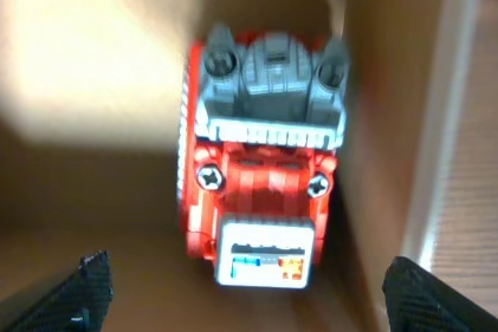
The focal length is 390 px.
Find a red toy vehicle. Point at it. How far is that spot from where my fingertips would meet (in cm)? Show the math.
Where the fingertips would meet: at (244, 284), depth ~ 9.5 cm
Red toy vehicle: at (263, 111), depth ~ 13.8 cm
Ahead = object depth - fingertip depth = 13.8 - 9.5 = 4.3 cm
Right of the fingertips ~ 0.7 cm
Down from the fingertips ~ -4.6 cm
Straight-line distance = sqrt(ahead**2 + right**2 + down**2) = sqrt(4.3**2 + 0.7**2 + (-4.6)**2) = 6.3 cm
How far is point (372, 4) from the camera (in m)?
0.159
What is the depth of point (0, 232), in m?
0.202
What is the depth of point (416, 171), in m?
0.118
